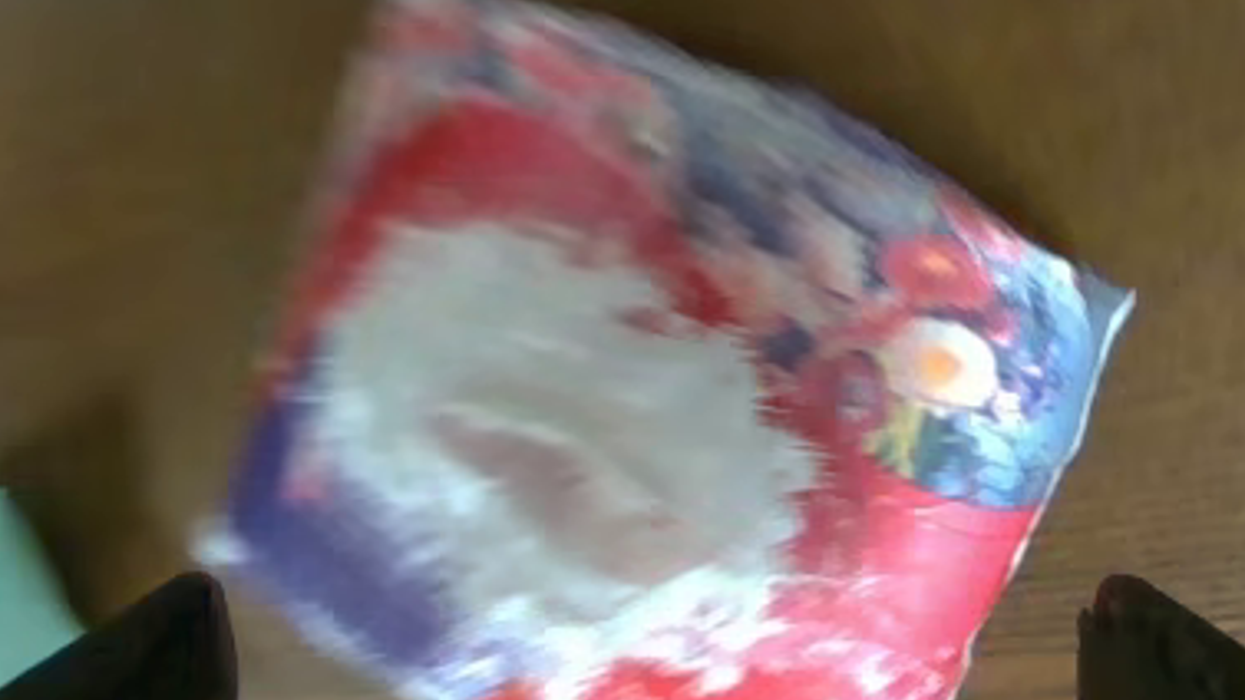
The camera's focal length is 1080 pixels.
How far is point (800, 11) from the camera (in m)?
0.214
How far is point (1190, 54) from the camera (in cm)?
18.5
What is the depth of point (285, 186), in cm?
26.8
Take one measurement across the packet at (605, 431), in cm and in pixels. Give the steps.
Real size ~ 12.6 cm
Endpoints: (285, 312), (1006, 581)
Size in the image = sqrt((1006 - 285)**2 + (581 - 312)**2) = 770 px
